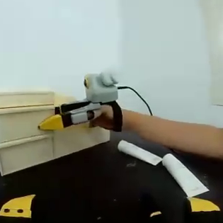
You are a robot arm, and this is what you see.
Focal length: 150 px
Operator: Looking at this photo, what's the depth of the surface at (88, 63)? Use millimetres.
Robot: 665 mm
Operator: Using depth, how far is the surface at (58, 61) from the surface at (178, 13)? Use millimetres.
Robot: 688 mm
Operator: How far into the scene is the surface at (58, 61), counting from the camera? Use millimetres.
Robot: 528 mm
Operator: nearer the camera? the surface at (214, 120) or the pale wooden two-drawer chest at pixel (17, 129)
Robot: the pale wooden two-drawer chest at pixel (17, 129)
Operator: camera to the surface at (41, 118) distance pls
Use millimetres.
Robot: 274 mm
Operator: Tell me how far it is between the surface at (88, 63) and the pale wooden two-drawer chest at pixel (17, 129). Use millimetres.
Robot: 506 mm
